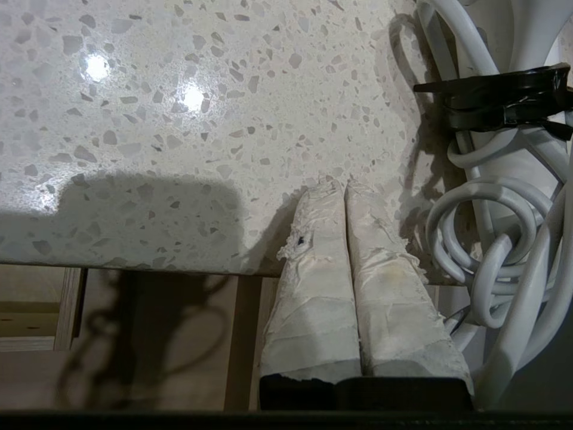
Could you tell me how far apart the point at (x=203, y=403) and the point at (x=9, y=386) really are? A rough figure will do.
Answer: Roughly 28 cm
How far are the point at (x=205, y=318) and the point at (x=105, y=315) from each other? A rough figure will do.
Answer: Roughly 16 cm
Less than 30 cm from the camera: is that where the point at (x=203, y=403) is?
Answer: No
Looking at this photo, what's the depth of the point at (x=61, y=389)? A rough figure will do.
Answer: Roughly 59 cm
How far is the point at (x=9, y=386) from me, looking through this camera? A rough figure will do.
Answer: Roughly 56 cm
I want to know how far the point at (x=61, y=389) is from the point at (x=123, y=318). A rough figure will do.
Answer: Roughly 13 cm
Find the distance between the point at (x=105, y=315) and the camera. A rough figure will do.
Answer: Roughly 62 cm
